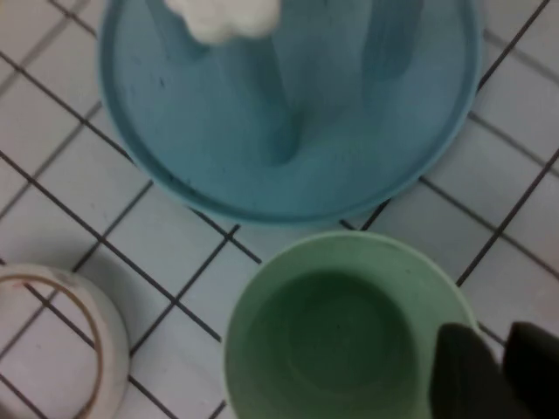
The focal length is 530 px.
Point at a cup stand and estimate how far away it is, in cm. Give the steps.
Location: (350, 166)
Edges: (108, 112), (467, 112)
Span in the image = 467 − 108 = 359 px
Physical span ≈ 17.9 cm
Depth = focal length × physical span / span in the image = 530 × 17.9 / 359 = 26.4 cm
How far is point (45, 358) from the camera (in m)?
0.252
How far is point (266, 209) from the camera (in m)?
0.258
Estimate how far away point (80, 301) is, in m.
0.246
